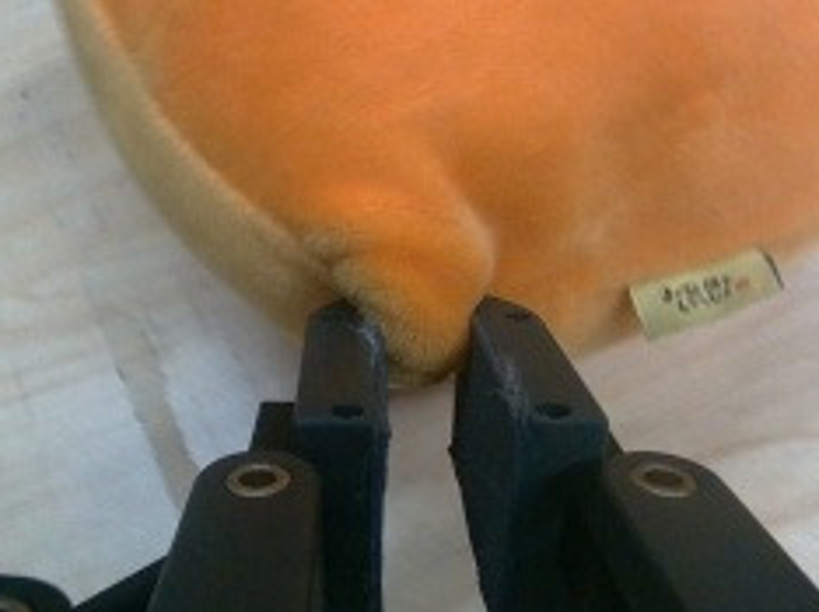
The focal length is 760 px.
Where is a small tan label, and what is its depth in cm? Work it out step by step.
Pixel: (701, 295)
Edges: (637, 314), (778, 272)
Apparent size = √((778 − 637)² + (314 − 272)²) = 147 px
Physical size ≈ 2.9 cm
Depth = focal length × physical size / apparent size = 760 × 2.9 / 147 = 15.0 cm
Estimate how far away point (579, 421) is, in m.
0.077
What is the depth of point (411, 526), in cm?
14.0
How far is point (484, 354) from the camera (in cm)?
9.5
